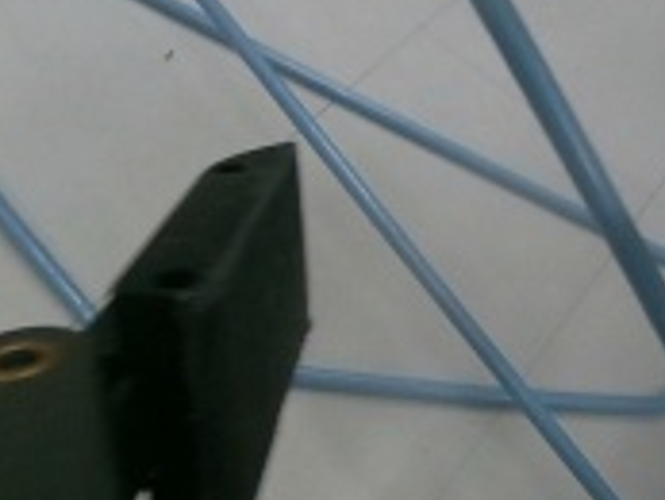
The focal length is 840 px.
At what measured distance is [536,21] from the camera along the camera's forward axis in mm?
281

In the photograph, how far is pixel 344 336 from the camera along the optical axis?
212 mm

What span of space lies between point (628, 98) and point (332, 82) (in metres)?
0.099

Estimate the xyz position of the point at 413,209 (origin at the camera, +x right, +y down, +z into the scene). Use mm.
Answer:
(23, -11, 235)

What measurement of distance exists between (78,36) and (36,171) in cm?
4.7

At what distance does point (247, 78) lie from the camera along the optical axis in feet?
0.825

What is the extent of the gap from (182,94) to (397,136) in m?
0.061

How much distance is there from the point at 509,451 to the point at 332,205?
8.2 centimetres

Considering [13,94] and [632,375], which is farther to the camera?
[13,94]

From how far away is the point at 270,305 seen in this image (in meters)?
0.096

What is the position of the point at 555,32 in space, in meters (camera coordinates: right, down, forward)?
(0.076, -0.074, 0.280)

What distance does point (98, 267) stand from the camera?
0.214 metres

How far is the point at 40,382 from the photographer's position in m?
0.075

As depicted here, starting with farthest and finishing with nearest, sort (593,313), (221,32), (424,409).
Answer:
(221,32)
(593,313)
(424,409)

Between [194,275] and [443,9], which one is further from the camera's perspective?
[443,9]

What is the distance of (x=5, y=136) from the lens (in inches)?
9.07

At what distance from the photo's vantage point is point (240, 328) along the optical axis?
86mm

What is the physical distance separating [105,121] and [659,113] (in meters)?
0.171

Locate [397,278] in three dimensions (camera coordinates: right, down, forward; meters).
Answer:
(0.018, 0.008, 0.223)

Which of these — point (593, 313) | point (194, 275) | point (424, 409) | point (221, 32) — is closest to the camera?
point (194, 275)

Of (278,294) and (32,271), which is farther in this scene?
(32,271)

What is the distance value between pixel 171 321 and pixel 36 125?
171 mm

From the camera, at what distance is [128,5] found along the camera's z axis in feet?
0.849
